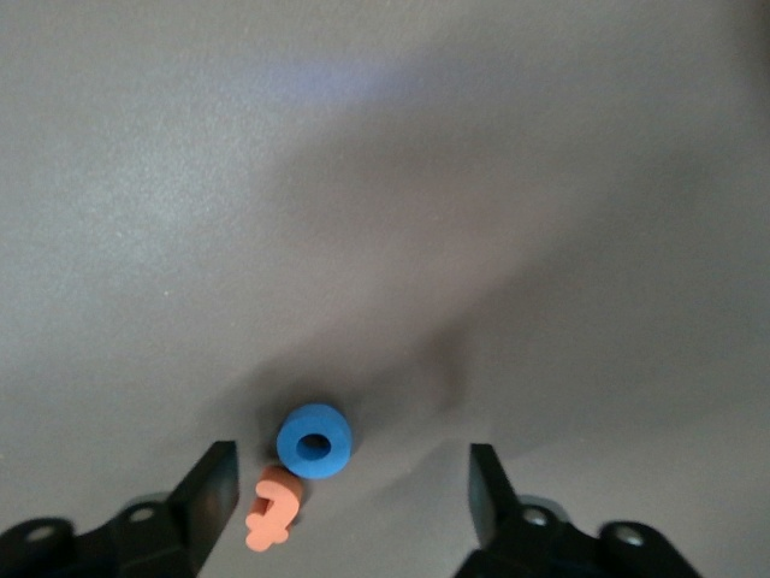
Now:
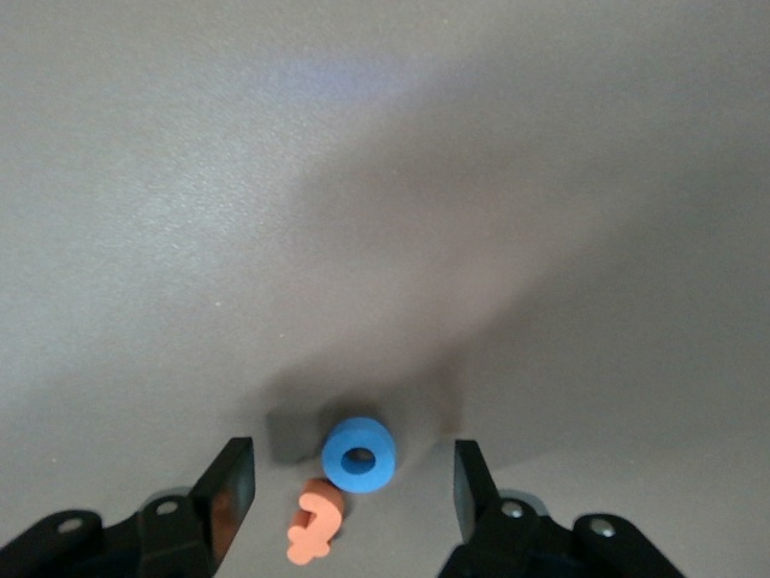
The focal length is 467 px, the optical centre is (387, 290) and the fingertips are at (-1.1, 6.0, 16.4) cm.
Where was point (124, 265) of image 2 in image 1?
[66, 254]
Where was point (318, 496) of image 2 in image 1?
[275, 483]
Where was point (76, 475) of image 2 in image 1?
[25, 470]
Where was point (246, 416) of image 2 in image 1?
[200, 405]
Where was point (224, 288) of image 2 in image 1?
[172, 277]
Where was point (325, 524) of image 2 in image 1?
[283, 510]
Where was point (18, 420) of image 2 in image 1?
out of view
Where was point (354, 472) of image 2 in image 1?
[310, 458]
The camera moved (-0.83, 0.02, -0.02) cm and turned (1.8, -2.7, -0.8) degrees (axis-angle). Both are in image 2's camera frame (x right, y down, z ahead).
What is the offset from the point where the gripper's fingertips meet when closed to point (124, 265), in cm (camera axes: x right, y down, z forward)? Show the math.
In image 1: (66, 254)
Lens distortion: small
Without the rotation = (66, 254) rotated by (-1.8, 2.7, 0.8) degrees = (98, 265)
Disparity in x = 98 - 124 = -26 px
Pixels from centre = 98 - 387 = -289 px
Depth = (focal length × move right - pixels from centre × move ahead) / disparity = (467 × (-0.83) - (-289) × (-0.02)) / (-26) = (-387.61 - 5.78) / (-26) = -393.39 / (-26) = 15.1 cm
Right of the camera = (x - centre x) × depth / focal length = (124 - 387) × 15.1 / 467 = -8.5 cm
Down from the camera = (y - centre y) × depth / focal length = (265 - 290) × 15.1 / 467 = -0.8 cm
From the fingertips = (right, down, depth) - fingertips = (-8.5, -0.8, 15.1) - (-1.1, 6.0, 16.4) = (-7.4, -6.8, -1.3) cm
Between the fingers? no
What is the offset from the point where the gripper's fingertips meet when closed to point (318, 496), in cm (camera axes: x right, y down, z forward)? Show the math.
In image 1: (275, 483)
Lens distortion: small
Without the rotation = (275, 483) rotated by (-1.8, 2.7, 0.8) degrees = (294, 497)
Disparity in x = 294 - 318 = -24 px
Pixels from centre = 294 - 387 = -93 px
Depth = (focal length × move right - pixels from centre × move ahead) / disparity = (467 × (-0.83) - (-93) × (-0.02)) / (-24) = (-387.61 - 1.86) / (-24) = -389.47 / (-24) = 16.2 cm
Right of the camera = (x - centre x) × depth / focal length = (318 - 387) × 16.2 / 467 = -2.4 cm
Down from the camera = (y - centre y) × depth / focal length = (496 - 290) × 16.2 / 467 = 7.1 cm
From the fingertips = (right, down, depth) - fingertips = (-2.4, 7.1, 16.2) - (-1.1, 6.0, 16.4) = (-1.3, 1.1, -0.2) cm
Between the fingers? maybe
